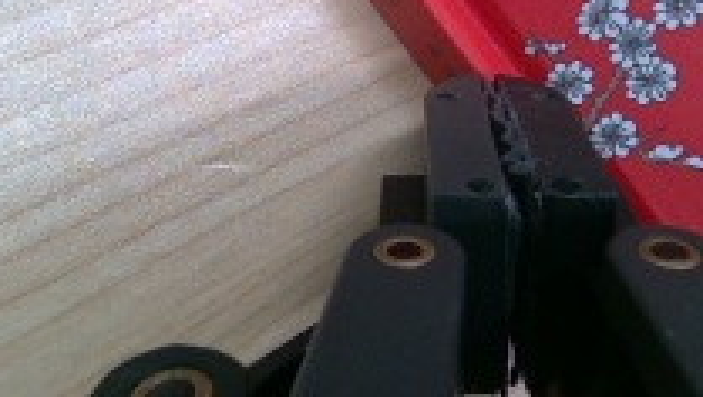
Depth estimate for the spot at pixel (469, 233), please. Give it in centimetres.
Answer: Roughly 7.4 centimetres from the viewpoint.
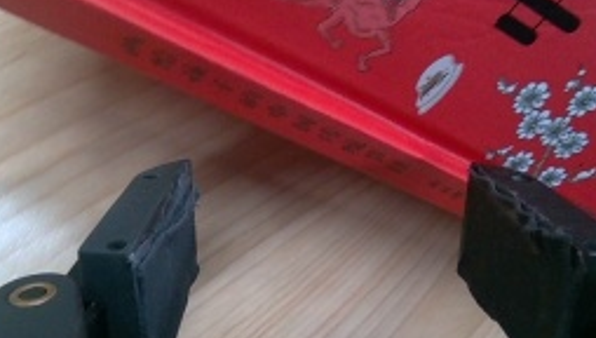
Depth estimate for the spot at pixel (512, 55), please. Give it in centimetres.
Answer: Roughly 11.4 centimetres from the viewpoint.
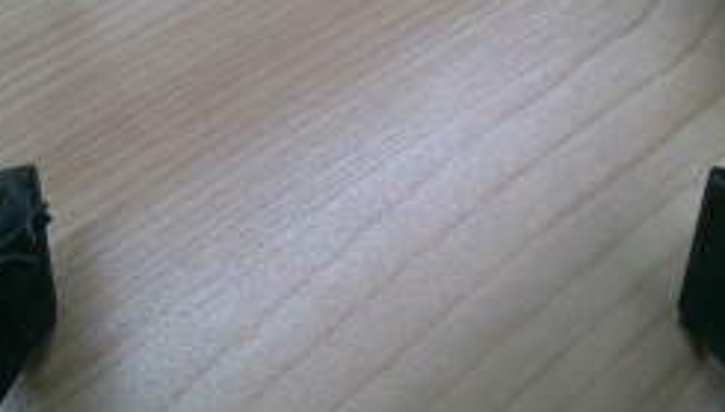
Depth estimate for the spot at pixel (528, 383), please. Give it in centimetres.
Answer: Roughly 9.2 centimetres from the viewpoint.
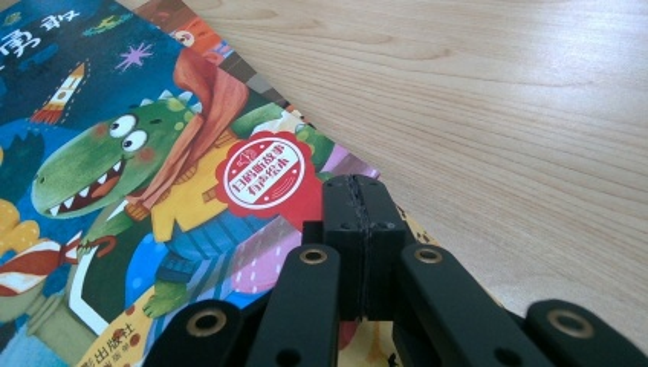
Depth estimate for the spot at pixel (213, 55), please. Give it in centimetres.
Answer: Roughly 17.7 centimetres from the viewpoint.
